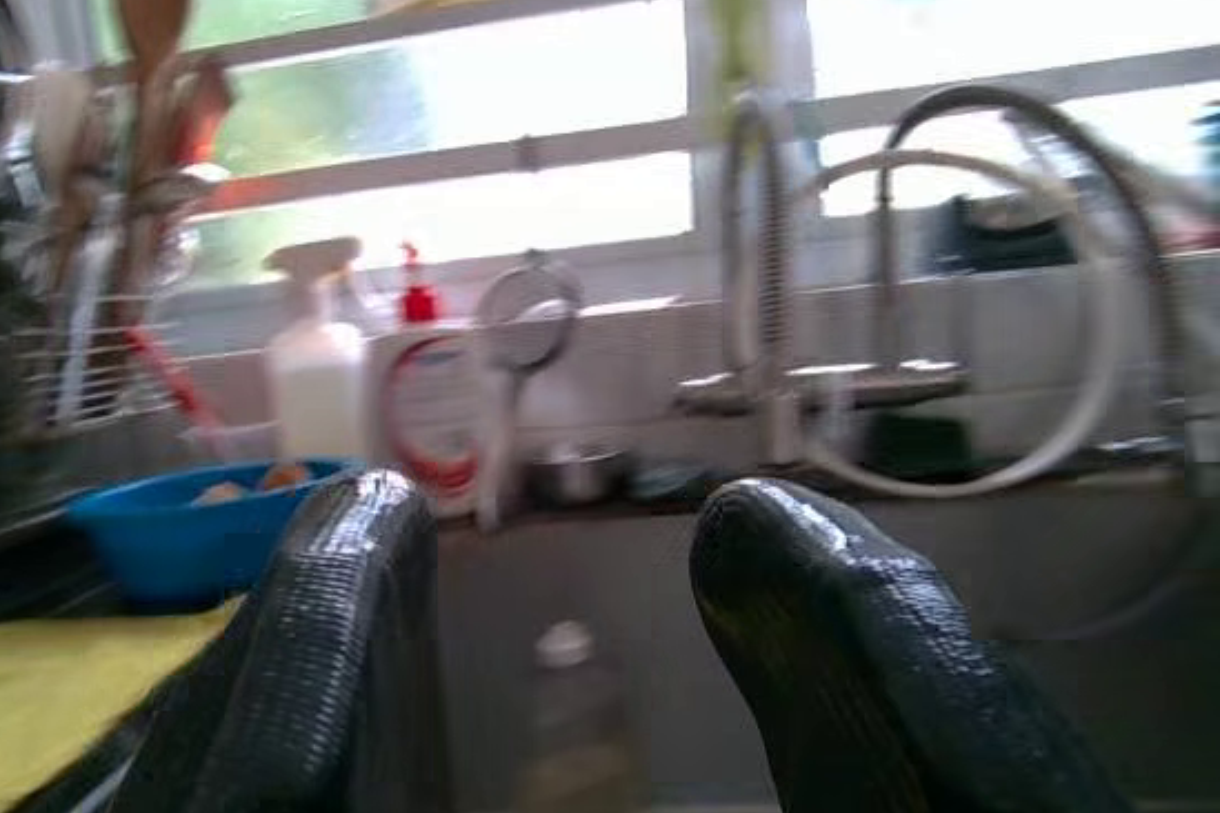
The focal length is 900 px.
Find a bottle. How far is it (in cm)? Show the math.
Location: (565, 765)
Edge pixels: (527, 757), (636, 757)
Apparent size = 636 - 527 = 109 px
True size ≈ 7.0 cm
Depth = focal length × true size / apparent size = 900 × 7.0 / 109 = 57.8 cm
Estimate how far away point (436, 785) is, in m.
0.587
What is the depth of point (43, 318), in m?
0.539
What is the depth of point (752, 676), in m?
0.092
